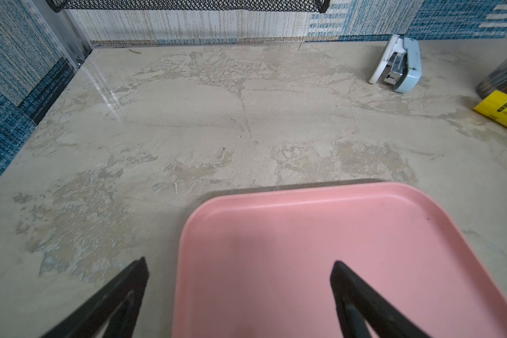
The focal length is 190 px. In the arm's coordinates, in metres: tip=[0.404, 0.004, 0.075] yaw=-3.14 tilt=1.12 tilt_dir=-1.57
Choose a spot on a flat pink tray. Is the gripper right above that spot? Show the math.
Flat pink tray: at (329, 248)
Going straight down, the gripper lands at: (239, 283)
Offset right in the image ≈ 0.069 m
Offset up in the image ≈ 0.022 m
Image right, in the arm's axes = (cos(yaw), sin(yaw)) = (cos(-3.14), sin(-3.14)) = (-1.000, -0.002)
Image up, in the arm's axes = (-sin(yaw), cos(yaw)) = (0.002, -1.000)
Move = offset right · image right + offset up · image up = 0.069 · (-1.000, -0.002) + 0.022 · (0.002, -1.000) = (-0.069, -0.022) m
Target = tip + move = (0.404, 0.004) + (-0.069, -0.022) = (0.335, -0.018) m
Distance to move = √((-0.069)² + (-0.022)²) = 0.072 m
Lined up (within 0.02 m)? 0.072 ≥ 0.02, so no
